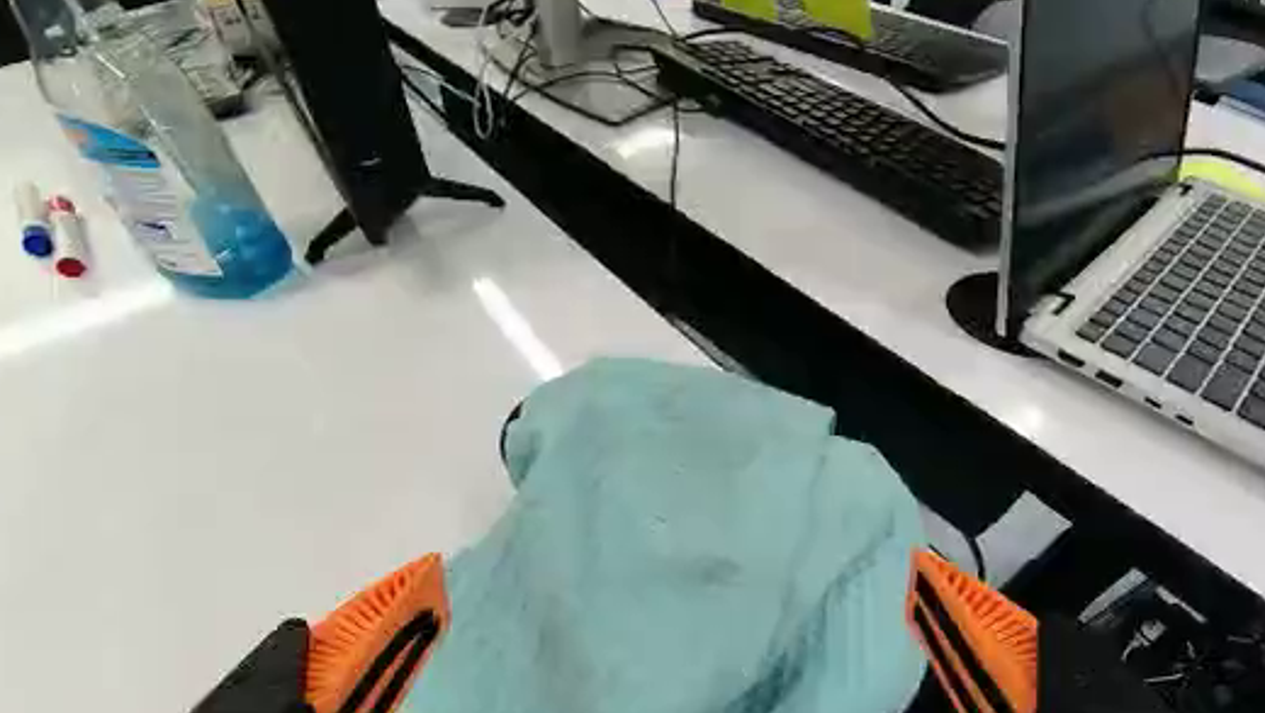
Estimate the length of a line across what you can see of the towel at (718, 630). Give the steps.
Physical span ≈ 20.0 cm
Opposite edges: (455, 556), (916, 687)
Span in the image = √((916 − 455)² + (687 − 556)²) = 479 px
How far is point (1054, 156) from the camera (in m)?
0.32
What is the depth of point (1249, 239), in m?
0.42
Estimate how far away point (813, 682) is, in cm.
21.6
